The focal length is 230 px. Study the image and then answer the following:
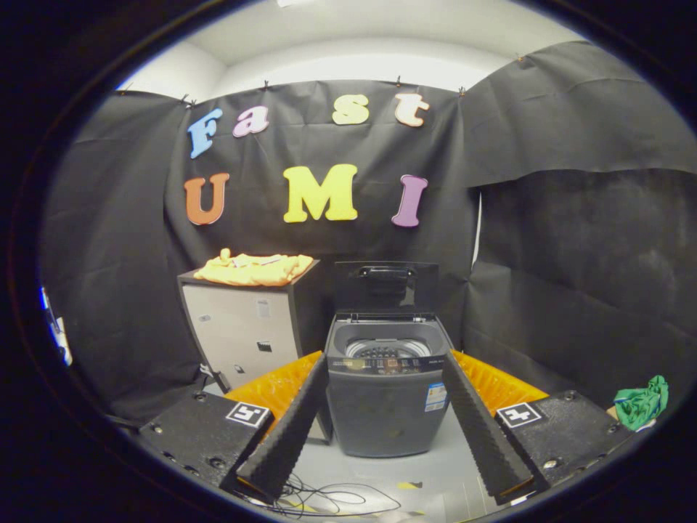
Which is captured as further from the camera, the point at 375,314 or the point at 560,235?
the point at 375,314

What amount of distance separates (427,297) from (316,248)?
0.594 meters

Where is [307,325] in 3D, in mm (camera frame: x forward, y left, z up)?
(635, 121, -204)

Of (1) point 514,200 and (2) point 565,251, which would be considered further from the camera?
(1) point 514,200

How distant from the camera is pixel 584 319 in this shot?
40.8cm

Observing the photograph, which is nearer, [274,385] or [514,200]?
[274,385]

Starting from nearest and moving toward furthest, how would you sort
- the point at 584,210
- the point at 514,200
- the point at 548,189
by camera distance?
the point at 584,210
the point at 548,189
the point at 514,200

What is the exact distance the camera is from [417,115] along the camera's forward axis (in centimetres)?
97.4

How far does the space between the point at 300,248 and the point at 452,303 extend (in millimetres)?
835

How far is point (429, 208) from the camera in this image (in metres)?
1.077

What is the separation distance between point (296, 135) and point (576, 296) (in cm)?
143.6

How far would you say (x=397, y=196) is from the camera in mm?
1067

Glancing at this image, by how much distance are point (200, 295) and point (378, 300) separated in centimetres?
59.5

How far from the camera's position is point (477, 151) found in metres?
0.876

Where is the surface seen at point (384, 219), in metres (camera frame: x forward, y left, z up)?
(1.093, -0.167, 0.233)

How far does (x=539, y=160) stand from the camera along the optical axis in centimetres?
51.1

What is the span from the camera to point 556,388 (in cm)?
43.5

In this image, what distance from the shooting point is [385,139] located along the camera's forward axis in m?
0.997

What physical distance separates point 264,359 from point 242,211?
2.840ft

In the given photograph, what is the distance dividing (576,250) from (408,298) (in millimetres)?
619

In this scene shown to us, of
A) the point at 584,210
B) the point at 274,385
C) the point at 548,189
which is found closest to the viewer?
the point at 274,385

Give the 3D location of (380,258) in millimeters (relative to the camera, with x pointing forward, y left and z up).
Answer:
(1135, -156, 14)

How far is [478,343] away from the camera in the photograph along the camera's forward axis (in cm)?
94.2
